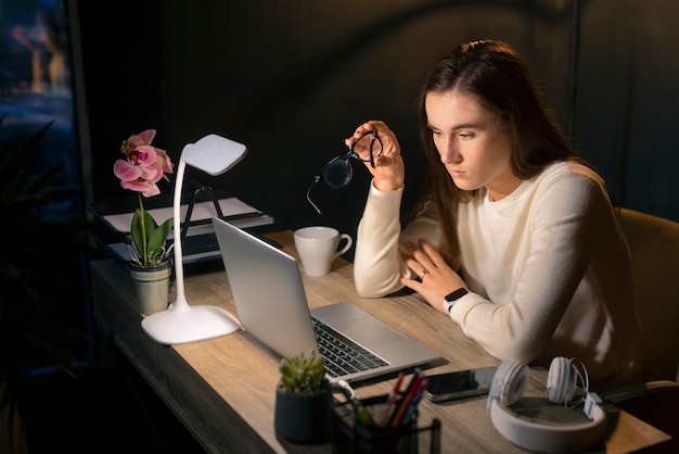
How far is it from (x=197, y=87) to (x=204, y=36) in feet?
0.52

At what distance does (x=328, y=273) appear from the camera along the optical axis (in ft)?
6.98

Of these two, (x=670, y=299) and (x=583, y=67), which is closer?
(x=670, y=299)

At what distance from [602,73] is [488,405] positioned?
2131mm

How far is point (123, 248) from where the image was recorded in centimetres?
211

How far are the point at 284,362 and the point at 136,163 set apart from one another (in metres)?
0.70

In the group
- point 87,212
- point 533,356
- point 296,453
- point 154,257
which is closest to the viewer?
point 296,453

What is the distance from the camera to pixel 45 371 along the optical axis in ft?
9.25

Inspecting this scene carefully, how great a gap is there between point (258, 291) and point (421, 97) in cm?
63

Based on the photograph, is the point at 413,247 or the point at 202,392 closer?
the point at 202,392

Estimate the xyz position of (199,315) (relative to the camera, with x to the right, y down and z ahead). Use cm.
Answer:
(-31, 20, 182)

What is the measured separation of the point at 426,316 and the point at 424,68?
1397 millimetres

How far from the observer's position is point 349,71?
2.82 m

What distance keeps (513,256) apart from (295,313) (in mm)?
638

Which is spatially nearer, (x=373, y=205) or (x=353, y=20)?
(x=373, y=205)

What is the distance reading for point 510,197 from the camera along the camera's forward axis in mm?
1851

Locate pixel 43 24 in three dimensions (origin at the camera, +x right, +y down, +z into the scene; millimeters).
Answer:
(-925, -633, 2547)

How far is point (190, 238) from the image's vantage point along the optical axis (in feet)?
7.11

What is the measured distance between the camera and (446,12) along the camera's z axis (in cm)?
299

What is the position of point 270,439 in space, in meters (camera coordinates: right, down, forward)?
(-0.11, 0.34, 1.30)

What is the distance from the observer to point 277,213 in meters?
2.84

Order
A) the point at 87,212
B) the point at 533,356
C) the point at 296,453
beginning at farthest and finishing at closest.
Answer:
the point at 87,212, the point at 533,356, the point at 296,453

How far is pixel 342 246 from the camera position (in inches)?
120
